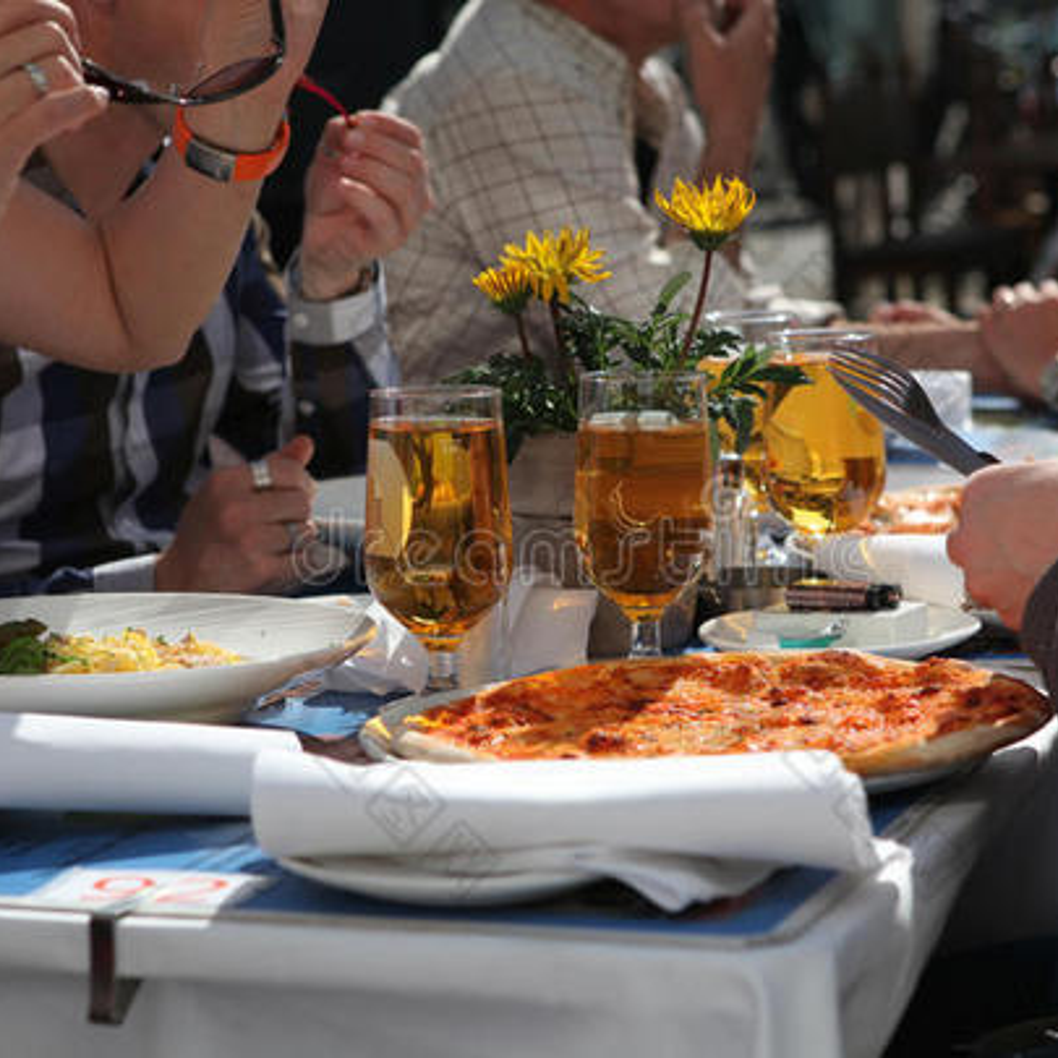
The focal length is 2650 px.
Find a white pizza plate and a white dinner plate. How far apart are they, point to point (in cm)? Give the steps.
White pizza plate: pixel (427, 701), depth: about 124.3 cm
White dinner plate: pixel (434, 881), depth: about 101.2 cm
Gap across the image: about 5.7 cm
Depth gap = 124.3 - 101.2 = 23.1 cm
Straight-line distance = sqrt(gap across the image^2 + depth gap^2) = sqrt(5.7^2 + 23.1^2) = 23.8 cm
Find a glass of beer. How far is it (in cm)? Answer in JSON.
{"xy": [437, 513], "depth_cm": 128.0}
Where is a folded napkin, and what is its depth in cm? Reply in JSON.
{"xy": [576, 816], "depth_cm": 101.3}
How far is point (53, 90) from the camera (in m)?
1.263
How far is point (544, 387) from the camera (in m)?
1.429
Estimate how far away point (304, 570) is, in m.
1.672
